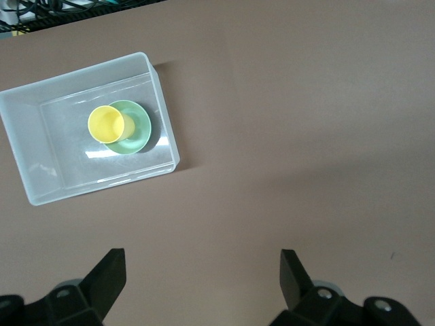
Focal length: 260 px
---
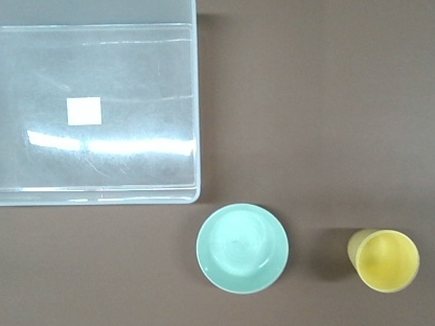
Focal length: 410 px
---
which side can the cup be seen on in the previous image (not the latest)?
Left
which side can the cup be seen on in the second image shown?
Right
